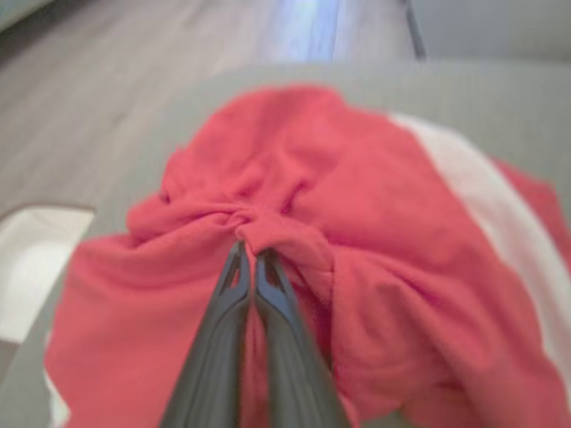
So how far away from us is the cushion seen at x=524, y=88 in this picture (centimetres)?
25.8
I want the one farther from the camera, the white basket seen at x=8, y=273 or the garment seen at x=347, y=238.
white basket
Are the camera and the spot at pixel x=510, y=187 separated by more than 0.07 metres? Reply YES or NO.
YES
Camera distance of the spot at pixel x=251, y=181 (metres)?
0.172
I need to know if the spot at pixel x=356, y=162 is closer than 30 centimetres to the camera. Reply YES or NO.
YES
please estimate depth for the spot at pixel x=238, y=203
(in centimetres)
14.8
